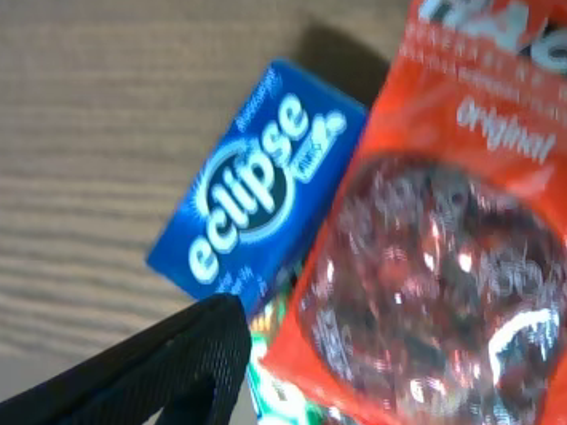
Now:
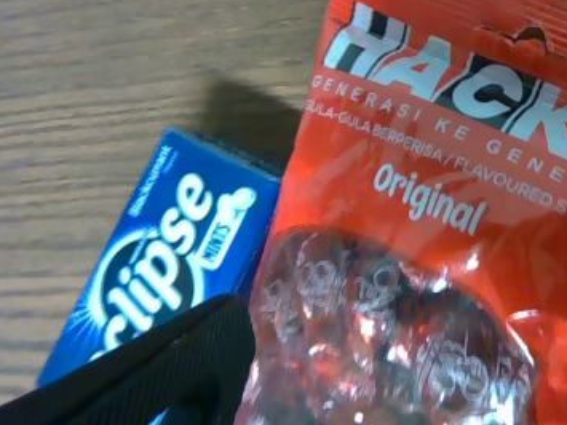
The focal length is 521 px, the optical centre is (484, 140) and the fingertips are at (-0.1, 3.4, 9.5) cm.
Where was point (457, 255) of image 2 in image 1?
[526, 178]
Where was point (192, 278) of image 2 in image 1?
[285, 187]
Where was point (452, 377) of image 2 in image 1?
[510, 279]
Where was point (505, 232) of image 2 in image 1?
out of view
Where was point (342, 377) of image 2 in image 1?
[411, 277]
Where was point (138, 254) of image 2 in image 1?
[240, 160]
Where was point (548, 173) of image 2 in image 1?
out of view
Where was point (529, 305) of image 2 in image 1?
out of view
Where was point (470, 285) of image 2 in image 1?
[534, 203]
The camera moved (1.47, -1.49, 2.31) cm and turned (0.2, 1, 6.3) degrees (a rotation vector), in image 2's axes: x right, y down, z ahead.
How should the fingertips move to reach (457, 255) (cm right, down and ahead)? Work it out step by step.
Same point in image 1: (526, 178)
Lens distortion: small
Corrected for the turn = (526, 178) rotated by (-0.2, -1, -6.3) degrees = (521, 175)
Shift in y = 175 - 255 = -80 px
Pixels from centre = 175 - 140 = 35 px
Depth = (focal length * move down - pixels from centre * move ahead) / shift = (521 * (-1.49) - 35 * 2.31) / (-80) = (-776.29 - 80.85) / (-80) = -857.14 / (-80) = 10.7 cm
Right of the camera = (x - centre x) * depth / focal length = (457 - 484) * 10.7 / 521 = -0.6 cm
Down from the camera = (y - centre y) * depth / focal length = (255 - 140) * 10.7 / 521 = 2.4 cm
From the fingertips = (right, down, depth) - fingertips = (-0.6, 2.4, 10.7) - (-0.1, 3.4, 9.5) = (-0.5, -1.0, 1.2) cm
Between the fingers? maybe
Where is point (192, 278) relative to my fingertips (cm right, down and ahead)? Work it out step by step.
Same point in image 1: (285, 187)
Lens distortion: small
Corrected for the turn = (285, 187) rotated by (-0.2, -1, -6.3) degrees = (281, 211)
Shift in x = 281 - 192 = 89 px
Pixels from centre = 281 - 484 = -203 px
Depth = (focal length * move right - pixels from centre * move ahead) / shift = (521 * 1.47 - (-203) * 2.31) / 89 = (765.87 - (-468.93)) / 89 = 1234.8 / 89 = 13.9 cm
Right of the camera = (x - centre x) * depth / focal length = (192 - 484) * 13.9 / 521 = -7.8 cm
Down from the camera = (y - centre y) * depth / focal length = (278 - 140) * 13.9 / 521 = 3.7 cm
From the fingertips = (right, down, depth) - fingertips = (-7.8, 3.7, 13.9) - (-0.1, 3.4, 9.5) = (-7.7, 0.3, 4.4) cm
Between the fingers? no
